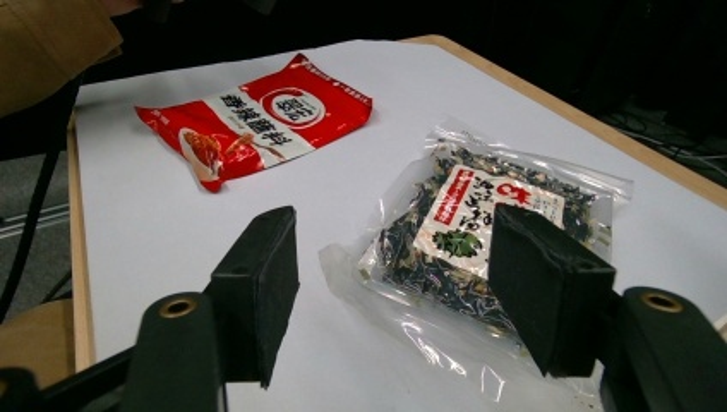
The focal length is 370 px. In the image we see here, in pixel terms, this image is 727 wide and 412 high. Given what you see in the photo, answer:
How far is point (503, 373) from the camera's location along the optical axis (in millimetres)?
226

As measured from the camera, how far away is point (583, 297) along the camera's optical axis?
69 mm

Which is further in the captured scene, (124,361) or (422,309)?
(422,309)

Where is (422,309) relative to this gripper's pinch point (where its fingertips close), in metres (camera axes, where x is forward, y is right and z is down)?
(0.133, 0.030, 0.062)

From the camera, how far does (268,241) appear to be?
0.080 meters

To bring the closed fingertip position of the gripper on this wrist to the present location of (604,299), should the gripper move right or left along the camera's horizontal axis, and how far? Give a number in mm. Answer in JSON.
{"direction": "right", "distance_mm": 36}

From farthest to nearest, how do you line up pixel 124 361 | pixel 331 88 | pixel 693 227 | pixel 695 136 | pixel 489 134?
pixel 695 136 > pixel 331 88 > pixel 489 134 > pixel 693 227 > pixel 124 361

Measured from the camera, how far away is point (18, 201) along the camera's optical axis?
1.197m

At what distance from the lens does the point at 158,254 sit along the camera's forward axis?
27.9 cm

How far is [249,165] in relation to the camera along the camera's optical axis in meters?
0.347

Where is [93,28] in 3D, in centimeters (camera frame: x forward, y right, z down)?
(35.6, -26.0, -17.1)

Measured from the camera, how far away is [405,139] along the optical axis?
1.318 feet

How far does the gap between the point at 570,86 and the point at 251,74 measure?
141.5 centimetres

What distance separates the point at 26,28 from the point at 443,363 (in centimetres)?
44.2

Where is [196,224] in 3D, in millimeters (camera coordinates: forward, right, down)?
(302, -135, 15)

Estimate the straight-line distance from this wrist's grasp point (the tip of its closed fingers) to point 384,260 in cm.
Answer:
15.8

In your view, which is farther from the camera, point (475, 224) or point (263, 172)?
point (263, 172)

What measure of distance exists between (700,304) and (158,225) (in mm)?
415

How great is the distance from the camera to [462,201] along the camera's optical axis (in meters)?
0.309

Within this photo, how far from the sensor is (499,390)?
219 millimetres

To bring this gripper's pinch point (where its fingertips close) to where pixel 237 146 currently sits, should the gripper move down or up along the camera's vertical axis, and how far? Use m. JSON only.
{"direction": "up", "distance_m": 0.062}

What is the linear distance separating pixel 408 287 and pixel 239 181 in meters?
0.187

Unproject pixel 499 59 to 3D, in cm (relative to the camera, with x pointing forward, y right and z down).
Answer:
(153.4, 56.5, -60.7)

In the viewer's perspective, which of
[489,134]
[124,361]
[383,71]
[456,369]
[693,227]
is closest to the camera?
[124,361]

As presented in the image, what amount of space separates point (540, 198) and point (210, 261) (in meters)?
0.275

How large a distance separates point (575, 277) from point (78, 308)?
31.9cm
